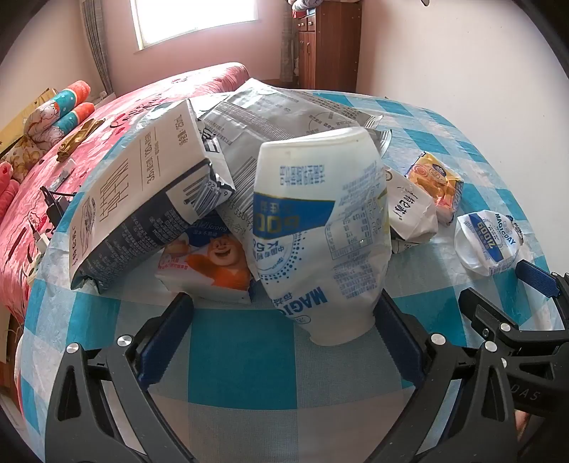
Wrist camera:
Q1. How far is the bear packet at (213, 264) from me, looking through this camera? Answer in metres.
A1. 0.101 metres

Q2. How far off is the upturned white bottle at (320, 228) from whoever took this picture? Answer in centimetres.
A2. 7.3 centimetres

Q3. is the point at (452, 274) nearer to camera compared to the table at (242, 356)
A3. no

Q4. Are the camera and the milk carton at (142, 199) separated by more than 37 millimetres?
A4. yes

